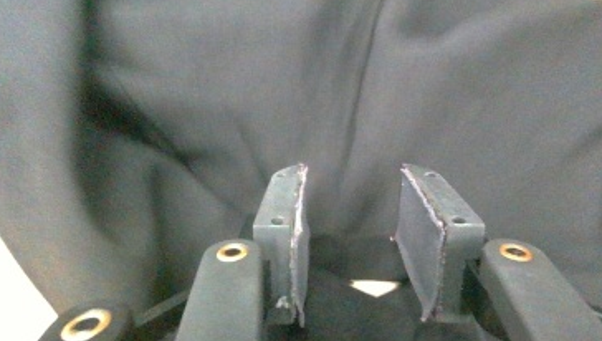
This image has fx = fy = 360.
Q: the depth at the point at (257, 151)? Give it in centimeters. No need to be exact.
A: 16 cm
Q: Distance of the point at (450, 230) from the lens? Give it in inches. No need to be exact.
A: 3 in
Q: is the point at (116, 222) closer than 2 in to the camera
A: no
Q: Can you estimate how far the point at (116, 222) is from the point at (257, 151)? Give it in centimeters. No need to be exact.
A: 6 cm
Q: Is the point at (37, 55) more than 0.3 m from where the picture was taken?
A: no
